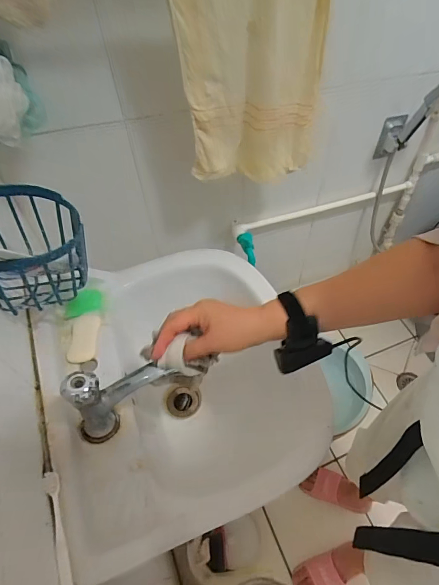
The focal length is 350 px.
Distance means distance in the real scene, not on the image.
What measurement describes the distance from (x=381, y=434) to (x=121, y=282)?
0.610m

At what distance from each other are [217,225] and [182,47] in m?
0.491

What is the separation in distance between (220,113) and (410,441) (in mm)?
627

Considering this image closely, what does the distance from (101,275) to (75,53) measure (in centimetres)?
35.8

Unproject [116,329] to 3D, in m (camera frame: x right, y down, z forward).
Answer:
(-0.169, 0.068, 0.613)

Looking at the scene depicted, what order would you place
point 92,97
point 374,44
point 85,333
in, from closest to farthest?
point 85,333 → point 92,97 → point 374,44

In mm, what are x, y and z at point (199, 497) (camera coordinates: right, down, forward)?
(-25, 265, 433)

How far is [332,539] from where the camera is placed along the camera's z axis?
3.415 feet

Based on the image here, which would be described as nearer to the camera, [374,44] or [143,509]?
[143,509]

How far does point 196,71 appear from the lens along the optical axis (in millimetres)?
619

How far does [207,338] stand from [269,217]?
758 mm

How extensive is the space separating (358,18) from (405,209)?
2.186 feet

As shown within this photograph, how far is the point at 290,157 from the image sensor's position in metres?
0.768

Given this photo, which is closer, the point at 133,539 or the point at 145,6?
the point at 133,539

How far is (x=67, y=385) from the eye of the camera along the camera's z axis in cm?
39.4

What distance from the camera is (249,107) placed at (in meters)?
0.689

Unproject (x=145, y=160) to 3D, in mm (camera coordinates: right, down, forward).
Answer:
(-154, -284, 823)

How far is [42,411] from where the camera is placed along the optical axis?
0.470 metres

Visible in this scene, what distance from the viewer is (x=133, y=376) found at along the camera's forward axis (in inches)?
17.41

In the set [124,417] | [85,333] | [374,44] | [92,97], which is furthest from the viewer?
[374,44]

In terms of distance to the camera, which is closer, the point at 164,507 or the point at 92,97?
the point at 164,507

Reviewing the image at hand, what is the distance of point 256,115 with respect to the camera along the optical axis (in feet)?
2.270

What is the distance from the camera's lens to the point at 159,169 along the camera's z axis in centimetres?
85.1
